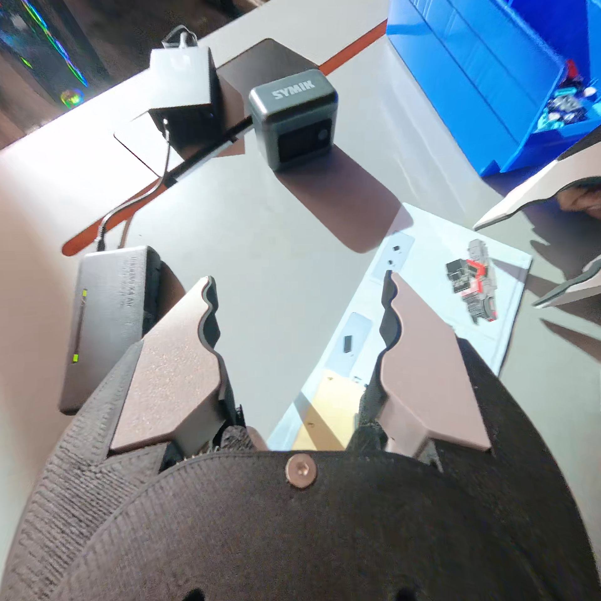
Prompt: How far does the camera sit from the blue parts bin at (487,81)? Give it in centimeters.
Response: 22.5 centimeters

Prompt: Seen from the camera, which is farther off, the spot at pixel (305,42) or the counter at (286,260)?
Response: the spot at pixel (305,42)

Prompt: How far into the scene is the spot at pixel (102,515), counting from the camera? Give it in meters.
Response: 0.048 meters

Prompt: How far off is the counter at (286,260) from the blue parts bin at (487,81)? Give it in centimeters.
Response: 24.0 centimeters

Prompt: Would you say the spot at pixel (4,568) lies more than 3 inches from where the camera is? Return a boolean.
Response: true

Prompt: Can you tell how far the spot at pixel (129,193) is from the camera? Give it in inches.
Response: 10.3 inches

